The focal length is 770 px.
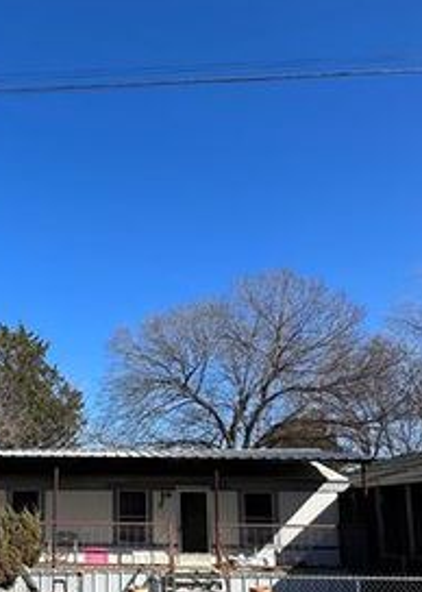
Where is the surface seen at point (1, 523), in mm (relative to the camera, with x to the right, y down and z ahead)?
(-2922, 3186, 10129)

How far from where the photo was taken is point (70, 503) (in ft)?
66.3

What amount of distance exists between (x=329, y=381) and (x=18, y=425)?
1503cm

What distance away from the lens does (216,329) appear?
125 ft

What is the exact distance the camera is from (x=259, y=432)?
121 ft

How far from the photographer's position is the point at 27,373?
36927 mm

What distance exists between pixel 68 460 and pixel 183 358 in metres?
19.3

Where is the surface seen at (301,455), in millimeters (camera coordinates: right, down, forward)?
(2173, 3974, 18795)

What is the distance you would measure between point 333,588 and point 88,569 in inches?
233

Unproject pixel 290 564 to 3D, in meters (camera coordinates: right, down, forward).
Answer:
(2.11, 7.19, 20.02)

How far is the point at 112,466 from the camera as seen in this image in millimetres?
20320

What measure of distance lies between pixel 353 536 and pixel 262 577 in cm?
349

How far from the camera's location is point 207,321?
1511 inches

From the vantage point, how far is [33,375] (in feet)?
122

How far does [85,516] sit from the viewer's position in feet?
66.1

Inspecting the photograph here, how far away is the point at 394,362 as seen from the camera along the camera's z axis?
122 feet

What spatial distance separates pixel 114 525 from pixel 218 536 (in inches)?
113

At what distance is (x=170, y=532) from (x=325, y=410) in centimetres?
1887
